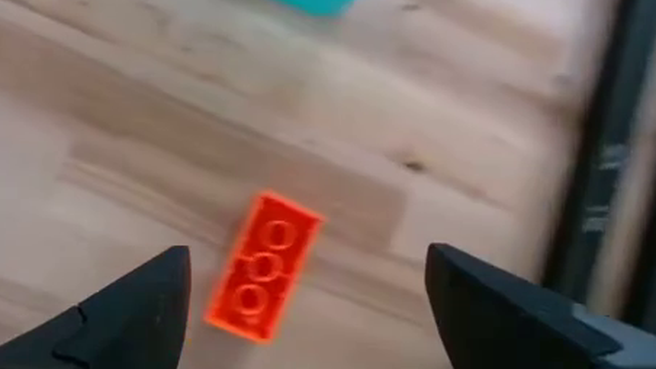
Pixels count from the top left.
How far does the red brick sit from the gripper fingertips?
11.3 cm.
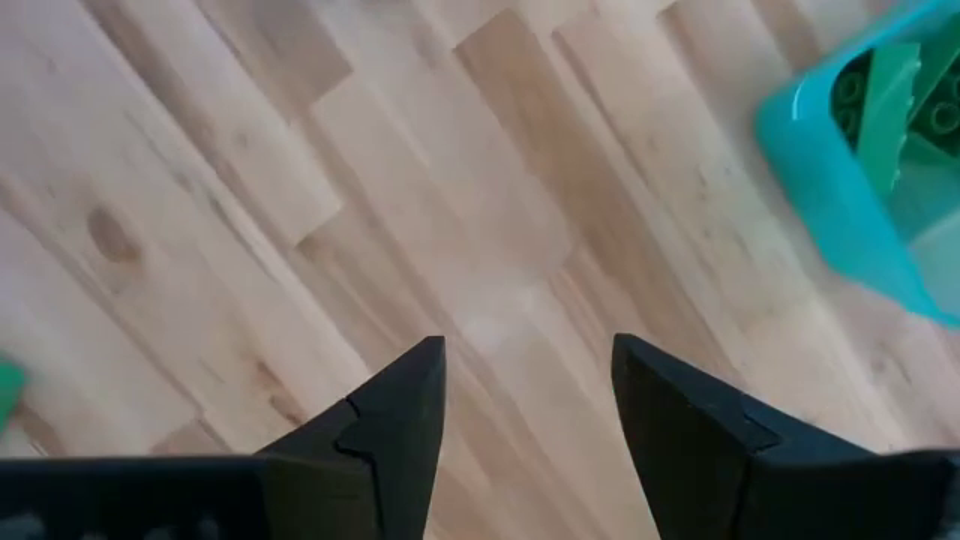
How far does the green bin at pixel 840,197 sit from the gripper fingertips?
18.0 cm.
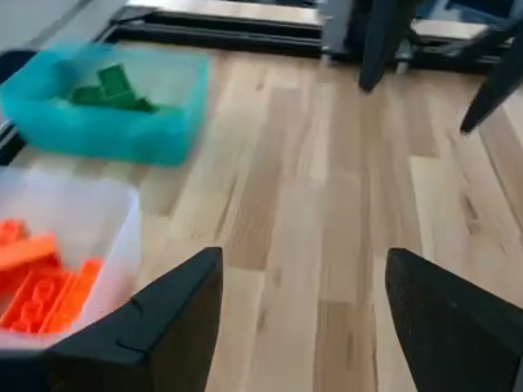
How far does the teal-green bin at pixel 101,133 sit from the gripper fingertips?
35.7 cm.
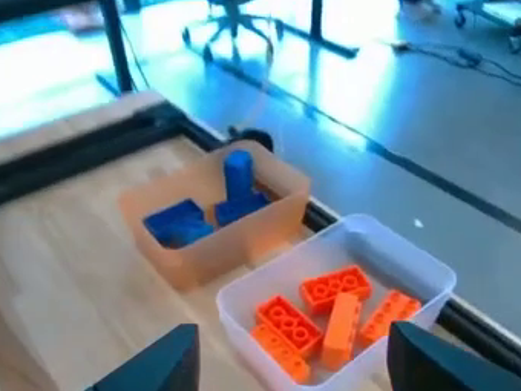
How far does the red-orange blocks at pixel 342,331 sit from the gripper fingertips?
33.6 cm.
